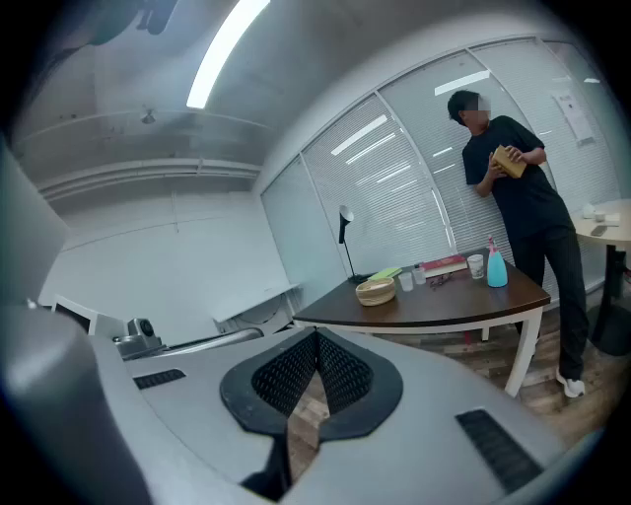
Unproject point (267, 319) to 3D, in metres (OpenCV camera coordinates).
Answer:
(-0.693, 0.920, 1.938)

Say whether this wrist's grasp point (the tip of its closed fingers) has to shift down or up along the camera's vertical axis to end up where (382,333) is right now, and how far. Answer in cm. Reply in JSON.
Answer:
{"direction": "down", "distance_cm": 27.3}

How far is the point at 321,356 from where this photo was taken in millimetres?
94

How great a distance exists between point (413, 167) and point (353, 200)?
0.625 meters

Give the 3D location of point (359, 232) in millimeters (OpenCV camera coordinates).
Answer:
(422, -213, 1445)

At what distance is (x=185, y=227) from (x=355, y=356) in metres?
2.455

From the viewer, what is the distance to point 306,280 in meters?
2.088

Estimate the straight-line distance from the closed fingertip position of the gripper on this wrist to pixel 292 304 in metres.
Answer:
2.286

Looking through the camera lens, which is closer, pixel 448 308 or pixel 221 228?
pixel 448 308

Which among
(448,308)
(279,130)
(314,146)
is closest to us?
(448,308)

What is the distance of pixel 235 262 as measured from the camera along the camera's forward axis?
1957 mm

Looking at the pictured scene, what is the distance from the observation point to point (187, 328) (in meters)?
1.369

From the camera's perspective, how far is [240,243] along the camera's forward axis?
2065 millimetres

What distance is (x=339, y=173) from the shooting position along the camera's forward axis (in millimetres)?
1429

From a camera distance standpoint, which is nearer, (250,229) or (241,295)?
(241,295)

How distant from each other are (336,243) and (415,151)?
116.2cm

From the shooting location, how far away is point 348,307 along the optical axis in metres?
0.784

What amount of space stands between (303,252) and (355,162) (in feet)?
4.125

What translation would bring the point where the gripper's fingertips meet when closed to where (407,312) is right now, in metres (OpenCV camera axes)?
(0.365, 0.178, 0.407)

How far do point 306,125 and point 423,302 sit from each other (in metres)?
2.138

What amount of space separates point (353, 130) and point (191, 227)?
2.328 metres

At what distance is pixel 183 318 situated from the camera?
1379 mm

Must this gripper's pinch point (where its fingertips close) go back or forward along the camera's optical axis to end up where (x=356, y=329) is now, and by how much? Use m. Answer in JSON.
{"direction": "forward", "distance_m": 0.499}

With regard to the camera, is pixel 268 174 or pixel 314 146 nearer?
pixel 314 146

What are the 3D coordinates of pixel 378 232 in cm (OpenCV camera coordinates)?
(56.9, -19.9, 132.2)

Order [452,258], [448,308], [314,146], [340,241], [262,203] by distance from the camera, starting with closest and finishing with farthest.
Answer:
[448,308]
[452,258]
[340,241]
[314,146]
[262,203]

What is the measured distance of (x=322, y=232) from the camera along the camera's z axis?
1.729m
